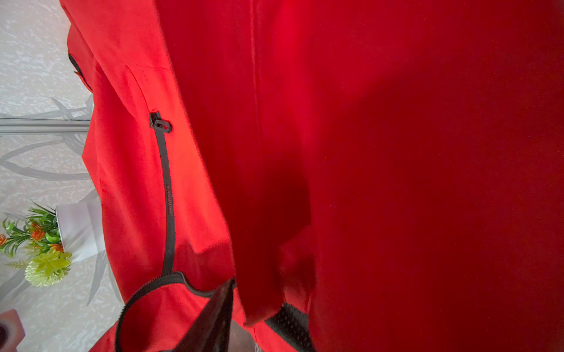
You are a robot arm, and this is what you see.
For the log: distance between point (70, 216) and point (337, 337)? (Unit: meters) No need to be exact. Reply in plain English. Straight-line distance, point (70, 216) to point (337, 337): 0.57 meters.
Ranking point (335, 336) and point (70, 216) by distance from the camera, which comes out farther? Reply in plain English. Comparing point (70, 216) and point (335, 336), the more distant object is point (70, 216).
Looking at this photo, what's the depth of point (132, 155)? (Unit: meters) No need to be exact. Reply in plain English. The estimated depth of point (132, 155) from the camera is 0.21 meters.
Could you check if point (337, 337) is closer to the camera than 0.2 meters? Yes.
What's the z-distance of point (162, 72) from the camera? (Unit: meters) No need to be exact. Reply in plain English. The depth at point (162, 72) is 0.15 meters.
please estimate depth for point (334, 277)
(Unit: meters) No need to be exact. Reply in plain English. The z-distance from the camera to point (334, 277) is 0.07 meters.
What is the depth value of point (167, 159)? (Unit: meters) No need to be exact. Reply in plain English. Point (167, 159) has a depth from the camera of 0.19 meters.
Using depth, how far is point (335, 336) from point (132, 155)? (Unit: meters) No need to be exact. Reply in plain English. A straight line from point (335, 336) to point (132, 155) would be 0.24 meters long.
